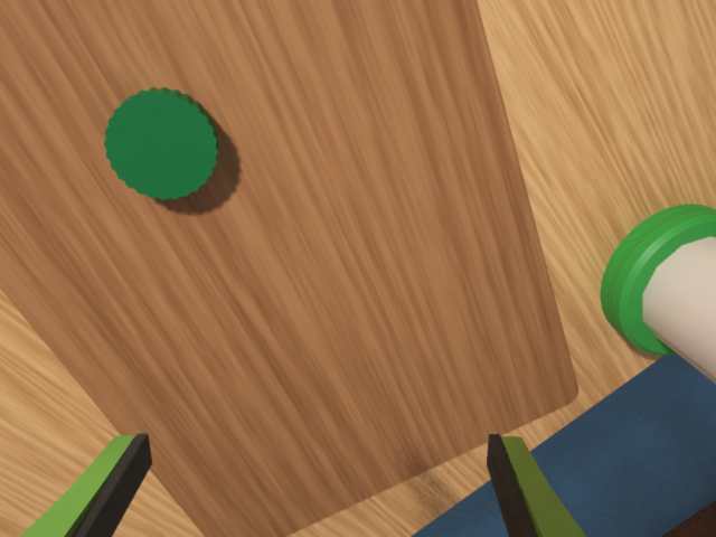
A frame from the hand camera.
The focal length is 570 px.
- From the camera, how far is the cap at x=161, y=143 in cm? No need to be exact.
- It's roughly 24 centimetres from the lens.
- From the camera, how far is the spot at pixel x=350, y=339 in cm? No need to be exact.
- It's roughly 31 centimetres from the lens.
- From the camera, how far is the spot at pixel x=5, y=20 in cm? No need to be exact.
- It's roughly 22 centimetres from the lens.
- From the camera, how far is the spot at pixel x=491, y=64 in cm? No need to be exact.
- It's roughly 27 centimetres from the lens.
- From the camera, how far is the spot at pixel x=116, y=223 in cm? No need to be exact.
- It's roughly 26 centimetres from the lens.
